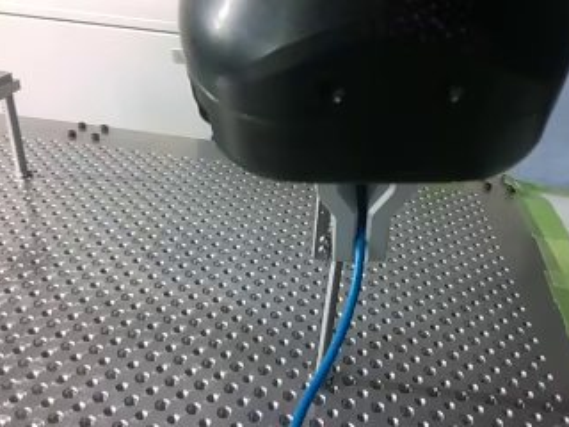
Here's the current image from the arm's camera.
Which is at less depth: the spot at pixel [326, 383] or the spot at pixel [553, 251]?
The spot at pixel [326, 383].
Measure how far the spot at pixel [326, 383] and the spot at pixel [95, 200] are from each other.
About 330 mm.
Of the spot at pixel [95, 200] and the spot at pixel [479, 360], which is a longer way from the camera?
The spot at pixel [95, 200].
